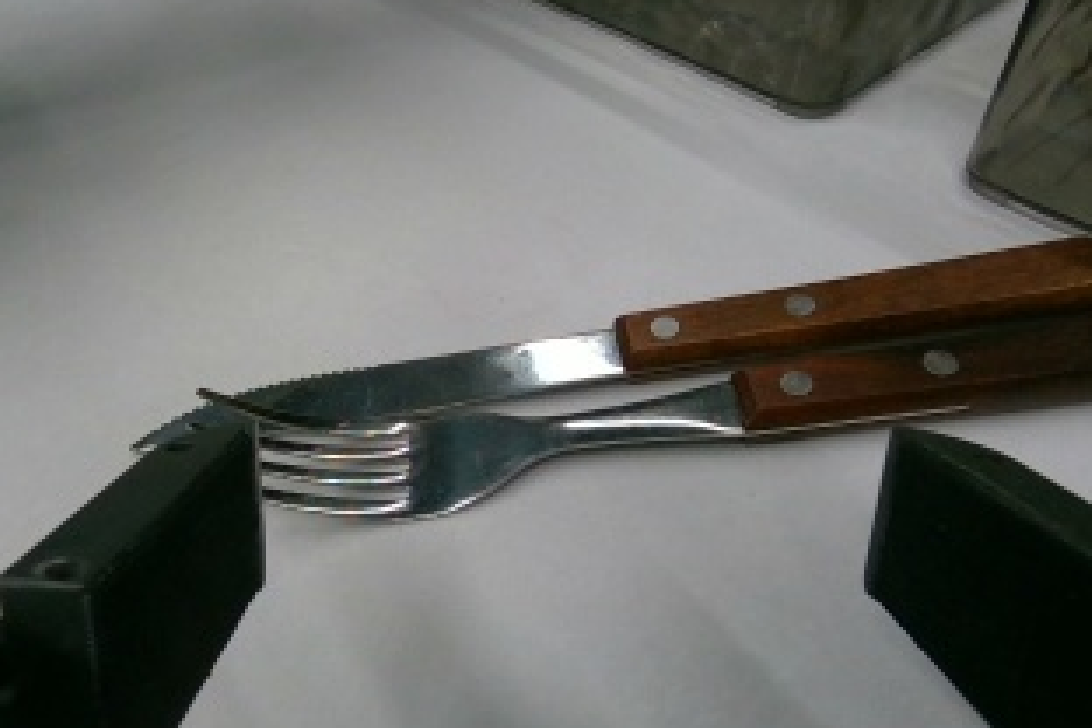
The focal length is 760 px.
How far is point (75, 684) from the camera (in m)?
0.060
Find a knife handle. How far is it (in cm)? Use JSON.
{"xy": [1055, 278], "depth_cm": 14.5}
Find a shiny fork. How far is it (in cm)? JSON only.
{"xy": [393, 470], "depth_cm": 15.3}
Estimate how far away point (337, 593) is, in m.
0.139
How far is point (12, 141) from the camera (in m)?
0.266
